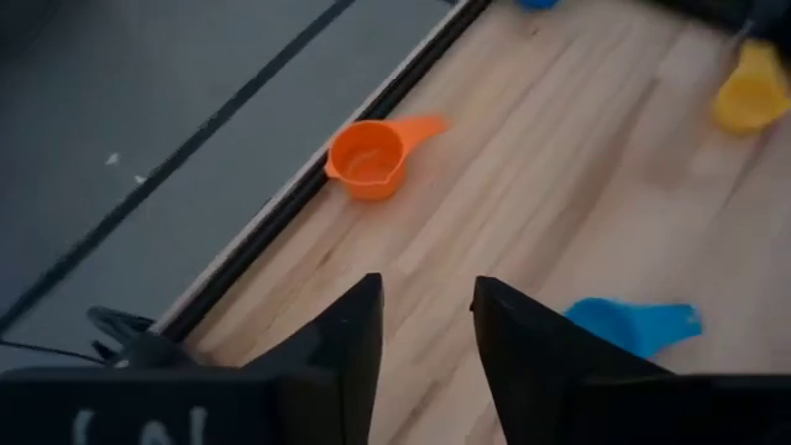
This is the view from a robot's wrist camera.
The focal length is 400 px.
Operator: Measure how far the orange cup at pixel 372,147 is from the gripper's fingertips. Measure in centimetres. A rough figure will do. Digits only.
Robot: 39
